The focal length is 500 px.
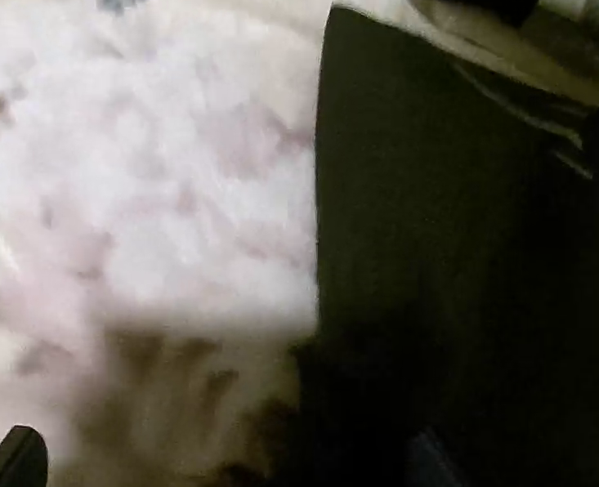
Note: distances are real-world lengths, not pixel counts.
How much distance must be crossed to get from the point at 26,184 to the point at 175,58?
0.092m

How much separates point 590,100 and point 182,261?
0.290 meters

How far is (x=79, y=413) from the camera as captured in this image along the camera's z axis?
136 millimetres

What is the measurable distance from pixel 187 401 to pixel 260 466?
3.1cm

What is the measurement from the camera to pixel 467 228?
0.190 meters

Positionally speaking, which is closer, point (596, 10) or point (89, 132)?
point (89, 132)

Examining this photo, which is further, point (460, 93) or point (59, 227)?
point (460, 93)

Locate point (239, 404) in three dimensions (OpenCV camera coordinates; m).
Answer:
(-0.018, 0.051, 0.151)

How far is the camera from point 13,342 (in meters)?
0.140

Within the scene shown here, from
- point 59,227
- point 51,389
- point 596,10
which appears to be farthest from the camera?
point 596,10

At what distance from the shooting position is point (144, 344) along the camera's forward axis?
152 millimetres

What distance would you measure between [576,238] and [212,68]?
0.596ft

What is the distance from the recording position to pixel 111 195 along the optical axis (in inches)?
6.89

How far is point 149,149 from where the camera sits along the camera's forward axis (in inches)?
7.42

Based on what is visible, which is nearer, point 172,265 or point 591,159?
point 172,265

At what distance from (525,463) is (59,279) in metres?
0.174

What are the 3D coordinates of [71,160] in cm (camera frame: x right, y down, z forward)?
(-8.7, -3.4, 17.8)

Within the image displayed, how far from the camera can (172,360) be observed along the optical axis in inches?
5.99

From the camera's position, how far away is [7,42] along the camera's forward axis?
0.662 ft

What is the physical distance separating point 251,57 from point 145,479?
18.8 centimetres

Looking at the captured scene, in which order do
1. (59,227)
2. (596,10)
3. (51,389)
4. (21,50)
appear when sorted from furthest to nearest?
(596,10) > (21,50) > (59,227) > (51,389)

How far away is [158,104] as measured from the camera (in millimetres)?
201

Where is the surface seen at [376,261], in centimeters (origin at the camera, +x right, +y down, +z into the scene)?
(2.8, 0.6, 18.0)
